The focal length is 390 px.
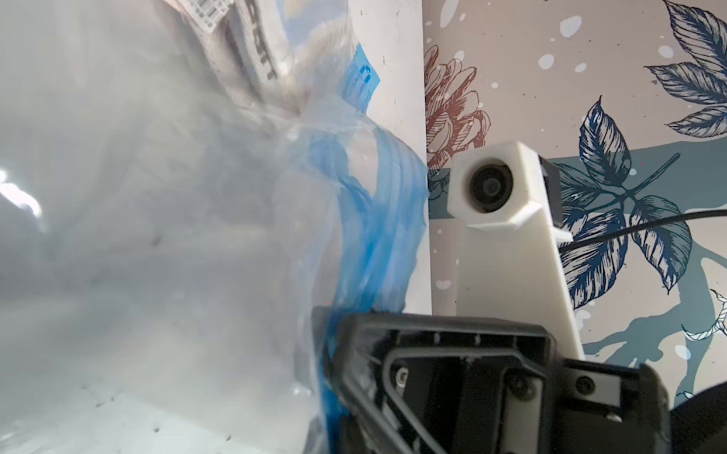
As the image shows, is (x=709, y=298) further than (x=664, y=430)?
Yes

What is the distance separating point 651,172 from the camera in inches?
24.29

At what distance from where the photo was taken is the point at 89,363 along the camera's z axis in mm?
104

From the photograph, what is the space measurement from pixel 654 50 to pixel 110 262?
0.763 m

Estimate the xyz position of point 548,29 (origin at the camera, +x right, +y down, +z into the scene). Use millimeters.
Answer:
(305, -309, 671)

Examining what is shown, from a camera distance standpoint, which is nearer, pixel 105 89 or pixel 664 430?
pixel 105 89

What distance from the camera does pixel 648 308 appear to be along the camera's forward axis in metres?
0.625

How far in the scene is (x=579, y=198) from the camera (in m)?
0.652

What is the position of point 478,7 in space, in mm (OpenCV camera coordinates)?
(204, -371, 714)

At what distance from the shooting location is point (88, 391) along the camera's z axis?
104 millimetres

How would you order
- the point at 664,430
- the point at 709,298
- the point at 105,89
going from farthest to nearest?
1. the point at 709,298
2. the point at 664,430
3. the point at 105,89

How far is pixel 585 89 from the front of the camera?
64.9cm

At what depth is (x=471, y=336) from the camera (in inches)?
4.74

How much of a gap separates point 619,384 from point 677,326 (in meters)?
0.610

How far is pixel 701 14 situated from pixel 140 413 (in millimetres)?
811

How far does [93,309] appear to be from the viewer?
10.5 cm
